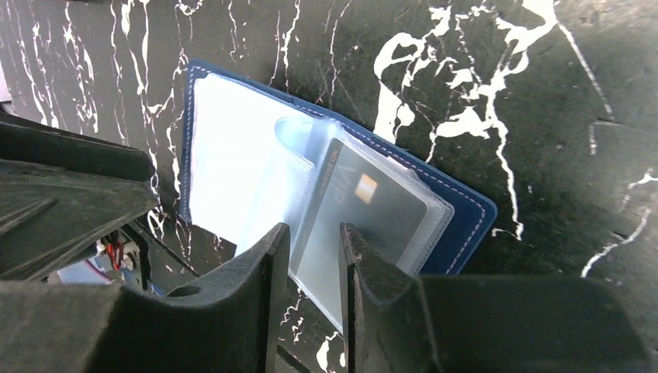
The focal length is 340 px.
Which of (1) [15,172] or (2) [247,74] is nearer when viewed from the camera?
(1) [15,172]

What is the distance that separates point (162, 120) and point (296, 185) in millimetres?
150

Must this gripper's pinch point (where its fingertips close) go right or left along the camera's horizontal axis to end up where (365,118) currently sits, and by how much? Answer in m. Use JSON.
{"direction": "right", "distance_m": 0.024}

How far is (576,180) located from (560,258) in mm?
29

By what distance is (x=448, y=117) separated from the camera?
128 millimetres

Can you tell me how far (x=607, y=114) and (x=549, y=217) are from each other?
37 mm

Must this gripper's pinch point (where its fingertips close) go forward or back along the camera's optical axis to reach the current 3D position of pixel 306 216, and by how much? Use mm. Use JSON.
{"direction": "forward", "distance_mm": 21}

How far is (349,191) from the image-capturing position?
0.149m

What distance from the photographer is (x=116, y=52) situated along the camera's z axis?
0.861 ft

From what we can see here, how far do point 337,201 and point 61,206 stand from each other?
11.2cm

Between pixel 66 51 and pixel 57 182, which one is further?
pixel 66 51

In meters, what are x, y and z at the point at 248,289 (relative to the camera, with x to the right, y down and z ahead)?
(-0.018, 0.022, 0.076)

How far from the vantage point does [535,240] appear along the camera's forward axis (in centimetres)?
12.2

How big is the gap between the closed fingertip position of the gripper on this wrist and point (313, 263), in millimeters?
34

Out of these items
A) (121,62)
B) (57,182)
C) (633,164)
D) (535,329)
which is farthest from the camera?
(121,62)

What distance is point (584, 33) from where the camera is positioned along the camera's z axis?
0.322 ft

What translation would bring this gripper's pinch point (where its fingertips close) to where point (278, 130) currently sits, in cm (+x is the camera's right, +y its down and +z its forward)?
(-1.5, -4.5, 0.5)

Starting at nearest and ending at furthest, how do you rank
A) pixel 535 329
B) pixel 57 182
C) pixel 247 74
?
pixel 535 329, pixel 57 182, pixel 247 74

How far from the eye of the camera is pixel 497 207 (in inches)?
4.99

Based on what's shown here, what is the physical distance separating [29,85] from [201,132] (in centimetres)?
40.1

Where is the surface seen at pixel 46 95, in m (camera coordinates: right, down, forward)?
(-0.326, -0.109, 0.384)

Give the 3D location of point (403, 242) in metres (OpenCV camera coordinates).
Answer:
(0.030, 0.021, 0.136)

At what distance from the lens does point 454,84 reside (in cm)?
12.3

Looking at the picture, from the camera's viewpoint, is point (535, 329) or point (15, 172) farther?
point (15, 172)

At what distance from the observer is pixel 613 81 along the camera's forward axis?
9.7 centimetres

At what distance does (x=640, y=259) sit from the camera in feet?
0.347

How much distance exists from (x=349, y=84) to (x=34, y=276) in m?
0.151
